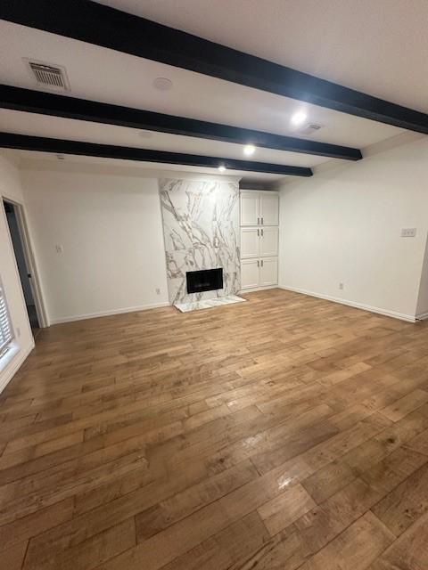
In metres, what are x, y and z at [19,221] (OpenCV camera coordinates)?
(-3.00, -0.98, 3.56)

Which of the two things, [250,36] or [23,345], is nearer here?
[250,36]

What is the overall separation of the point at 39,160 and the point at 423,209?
576cm

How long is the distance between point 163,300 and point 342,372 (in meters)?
3.47

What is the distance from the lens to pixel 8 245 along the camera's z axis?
2.93 meters

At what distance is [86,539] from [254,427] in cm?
111

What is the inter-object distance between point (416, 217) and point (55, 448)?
15.7ft

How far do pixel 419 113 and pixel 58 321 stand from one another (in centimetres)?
583

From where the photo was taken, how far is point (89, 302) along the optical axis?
4270 mm

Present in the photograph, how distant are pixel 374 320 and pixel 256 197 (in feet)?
11.4

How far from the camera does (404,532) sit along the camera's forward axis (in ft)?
3.55

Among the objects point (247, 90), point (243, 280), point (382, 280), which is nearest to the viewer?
point (247, 90)

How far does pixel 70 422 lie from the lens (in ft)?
6.00

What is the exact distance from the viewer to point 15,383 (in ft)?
7.86

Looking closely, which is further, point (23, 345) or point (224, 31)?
point (23, 345)

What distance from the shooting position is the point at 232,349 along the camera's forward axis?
2908 mm

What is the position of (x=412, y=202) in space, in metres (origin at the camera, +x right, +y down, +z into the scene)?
(2.83, -1.18, 3.29)

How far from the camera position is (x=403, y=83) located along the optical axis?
6.63 feet

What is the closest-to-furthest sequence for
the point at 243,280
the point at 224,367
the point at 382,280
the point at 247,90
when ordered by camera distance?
the point at 247,90
the point at 224,367
the point at 382,280
the point at 243,280

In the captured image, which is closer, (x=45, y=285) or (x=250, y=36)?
(x=250, y=36)

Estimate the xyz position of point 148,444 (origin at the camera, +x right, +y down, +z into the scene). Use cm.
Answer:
(-46, 112, 161)

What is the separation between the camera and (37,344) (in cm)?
328

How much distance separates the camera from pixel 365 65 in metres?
1.79
